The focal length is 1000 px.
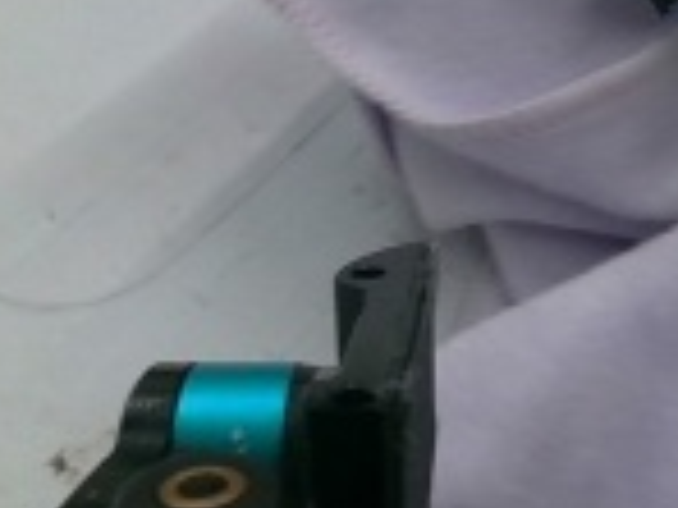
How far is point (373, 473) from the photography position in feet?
0.24

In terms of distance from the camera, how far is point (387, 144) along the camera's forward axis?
228mm

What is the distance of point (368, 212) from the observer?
0.729 ft

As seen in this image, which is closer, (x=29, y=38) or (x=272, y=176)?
(x=272, y=176)

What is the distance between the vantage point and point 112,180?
0.23m

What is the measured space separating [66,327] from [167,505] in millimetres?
143

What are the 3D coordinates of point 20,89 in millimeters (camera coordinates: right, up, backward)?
(-73, 38, -244)

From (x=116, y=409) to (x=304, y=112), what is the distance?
0.09 metres

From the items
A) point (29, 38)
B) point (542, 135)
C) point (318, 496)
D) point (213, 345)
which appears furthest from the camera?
point (29, 38)

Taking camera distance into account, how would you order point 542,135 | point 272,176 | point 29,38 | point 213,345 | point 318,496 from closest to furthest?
point 318,496, point 542,135, point 213,345, point 272,176, point 29,38

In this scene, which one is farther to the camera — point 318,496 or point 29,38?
point 29,38

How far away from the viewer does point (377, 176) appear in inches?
9.00

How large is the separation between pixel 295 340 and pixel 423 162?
0.04m

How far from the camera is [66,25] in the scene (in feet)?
0.85

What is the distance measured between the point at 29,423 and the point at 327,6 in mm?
95

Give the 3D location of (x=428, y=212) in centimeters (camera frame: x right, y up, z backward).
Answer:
(1.9, 0.9, -20.9)

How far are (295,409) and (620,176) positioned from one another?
12.2 cm

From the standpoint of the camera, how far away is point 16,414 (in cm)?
19.4

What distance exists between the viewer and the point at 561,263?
196 mm

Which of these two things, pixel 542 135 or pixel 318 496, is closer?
pixel 318 496

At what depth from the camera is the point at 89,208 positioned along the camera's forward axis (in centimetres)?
22.3

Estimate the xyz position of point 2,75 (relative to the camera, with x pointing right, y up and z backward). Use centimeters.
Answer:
(-7.8, 4.2, -24.7)

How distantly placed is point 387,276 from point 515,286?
0.345 feet
